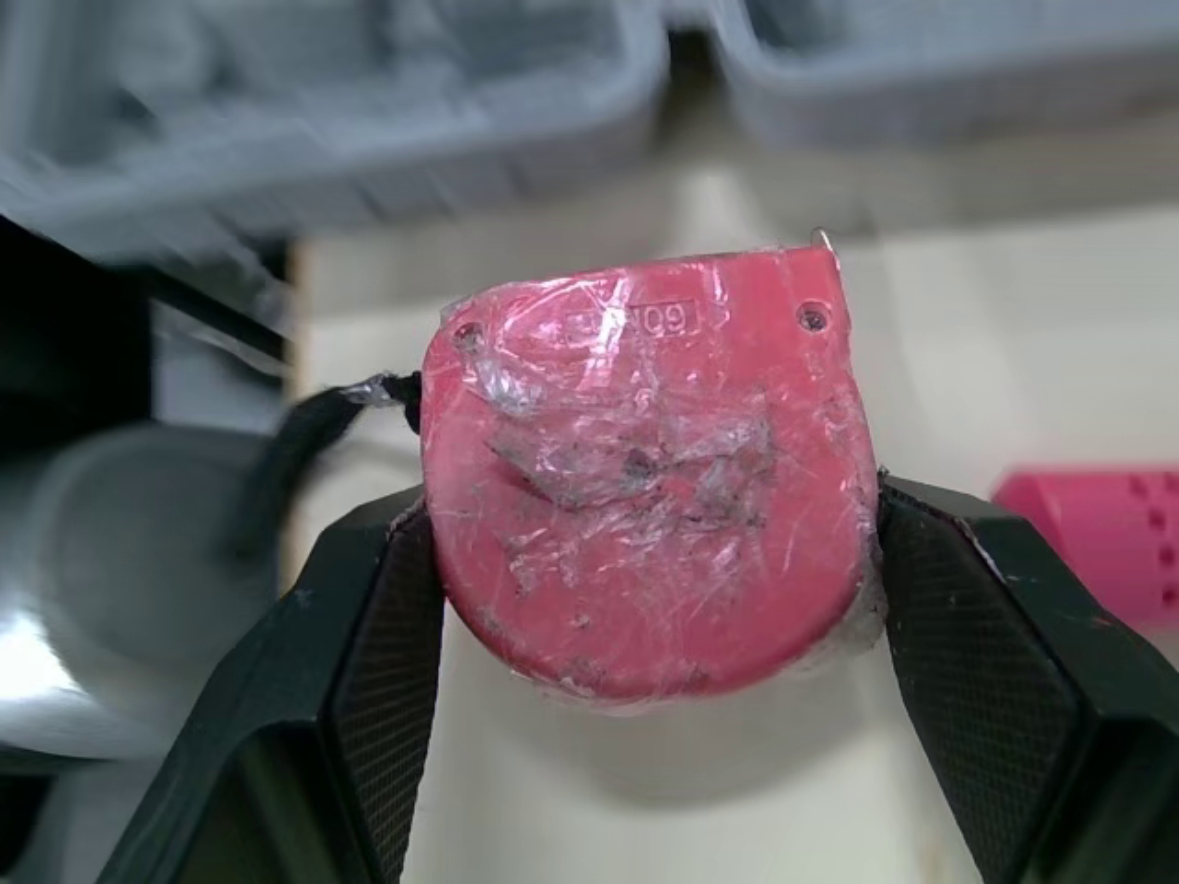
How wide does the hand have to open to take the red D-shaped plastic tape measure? 5.5 cm
